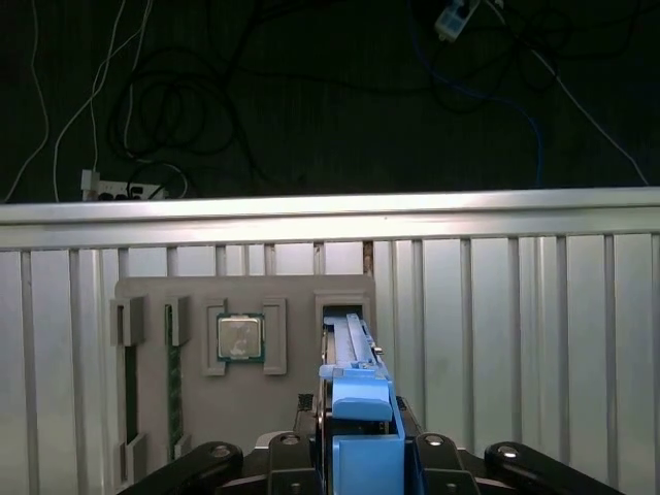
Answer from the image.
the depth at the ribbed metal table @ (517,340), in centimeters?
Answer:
About 33.4 centimeters
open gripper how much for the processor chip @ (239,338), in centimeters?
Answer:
About 3.5 centimeters
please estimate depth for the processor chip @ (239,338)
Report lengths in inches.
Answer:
About 12.3 inches
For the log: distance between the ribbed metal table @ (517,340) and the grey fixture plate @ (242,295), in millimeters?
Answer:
About 227 millimeters
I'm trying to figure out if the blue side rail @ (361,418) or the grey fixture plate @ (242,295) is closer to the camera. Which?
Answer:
The blue side rail
